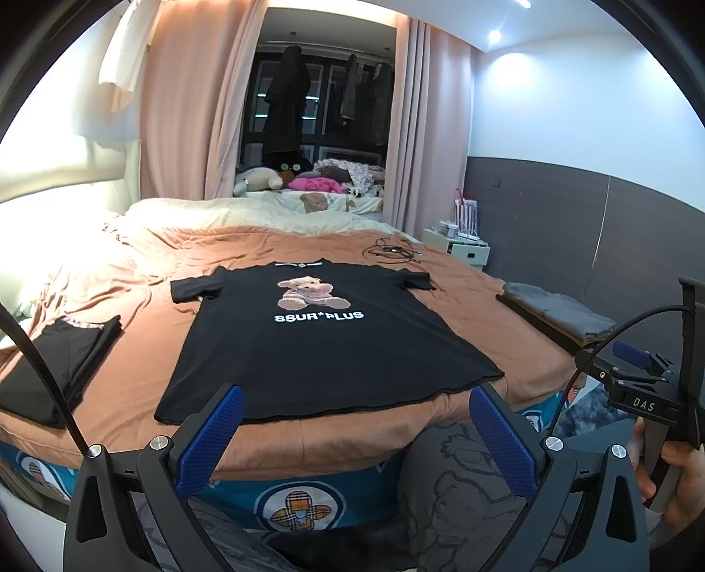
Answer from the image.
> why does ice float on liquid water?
Water expands as it freezes, so ice is less dense than the liquid.
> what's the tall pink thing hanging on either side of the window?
a curtain
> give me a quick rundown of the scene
A bedroom seen from a hand-held gripper rig, with a black printed t-shirt spread flat on a bed with an orange-brown cover. Folded dark clothes sit on the left and right sides of the bed. Behind it are pink curtains, a window with dark clothes hanging in front, and a pile of soft items on the ledge.
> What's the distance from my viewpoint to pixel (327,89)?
6.7 ft
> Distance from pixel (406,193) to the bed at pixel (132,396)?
6.5 ft
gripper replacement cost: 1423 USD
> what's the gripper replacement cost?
1423 USD
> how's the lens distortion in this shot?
strong, wide fisheye look
